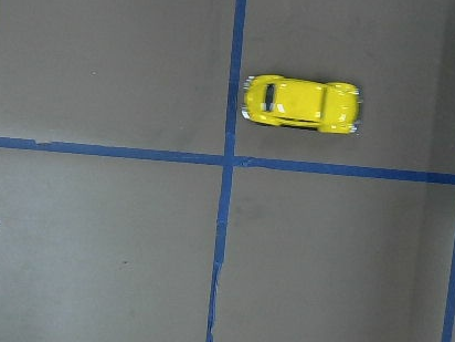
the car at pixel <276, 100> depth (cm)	48.3
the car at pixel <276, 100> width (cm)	4.3
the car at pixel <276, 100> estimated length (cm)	11.2
